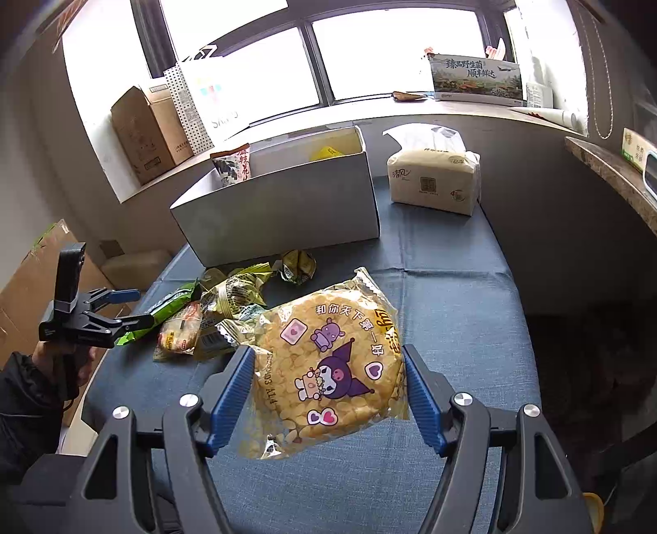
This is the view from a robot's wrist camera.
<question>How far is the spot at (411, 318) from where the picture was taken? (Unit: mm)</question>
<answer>Around 230mm.</answer>
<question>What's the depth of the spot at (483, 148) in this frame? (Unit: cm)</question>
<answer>Around 37.2cm.</answer>
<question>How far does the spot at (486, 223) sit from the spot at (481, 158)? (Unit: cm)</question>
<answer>Around 19.9cm.</answer>
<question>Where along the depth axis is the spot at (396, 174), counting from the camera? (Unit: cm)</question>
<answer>Around 34.7cm.</answer>
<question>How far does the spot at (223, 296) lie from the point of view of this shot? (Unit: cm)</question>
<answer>Around 22.9cm.</answer>
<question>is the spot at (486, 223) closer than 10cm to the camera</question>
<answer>No.</answer>
